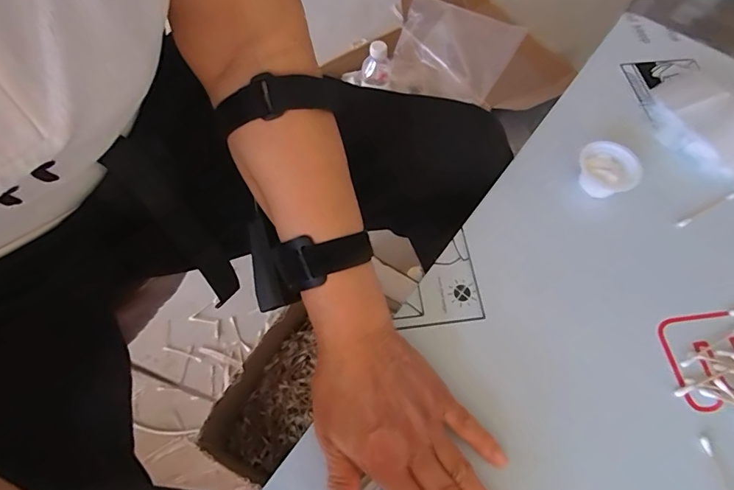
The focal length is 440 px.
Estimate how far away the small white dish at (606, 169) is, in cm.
41.4
